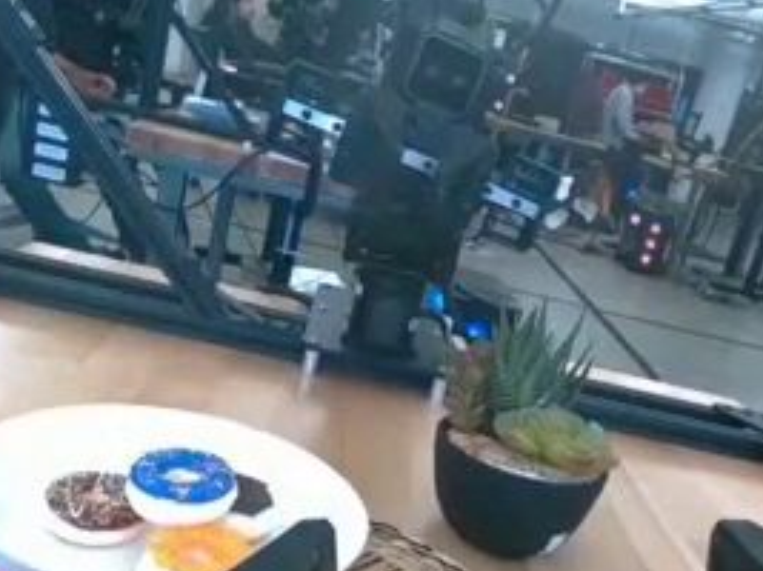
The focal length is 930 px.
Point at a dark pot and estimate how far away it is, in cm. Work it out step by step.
Pixel: (512, 515)
Opposite edges: (436, 478), (578, 524)
Span in pixels = √((578 - 436)² + (524 - 478)²) = 149 px
Physical span ≈ 8.4 cm
Distance = focal length · physical span / span in pixels = 930 · 8.4 / 149 = 52.4 cm
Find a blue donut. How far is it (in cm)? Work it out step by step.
Pixel: (181, 475)
Opposite edges: (130, 476), (235, 476)
Span in pixels = 235 - 130 = 105 px
Physical span ≈ 4.7 cm
Distance = focal length · physical span / span in pixels = 930 · 4.7 / 105 = 41.6 cm
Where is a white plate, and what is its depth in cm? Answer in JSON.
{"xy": [55, 443], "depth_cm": 48.1}
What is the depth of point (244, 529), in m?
0.437
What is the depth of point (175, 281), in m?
0.751
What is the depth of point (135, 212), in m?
0.723
